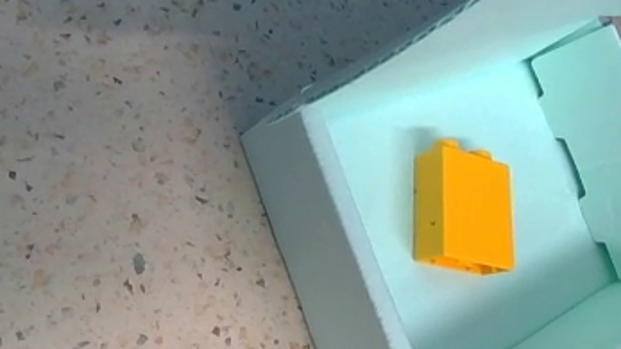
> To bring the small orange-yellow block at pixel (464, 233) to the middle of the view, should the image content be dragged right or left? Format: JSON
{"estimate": "left"}
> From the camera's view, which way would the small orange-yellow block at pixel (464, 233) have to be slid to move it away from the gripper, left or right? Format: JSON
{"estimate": "right"}
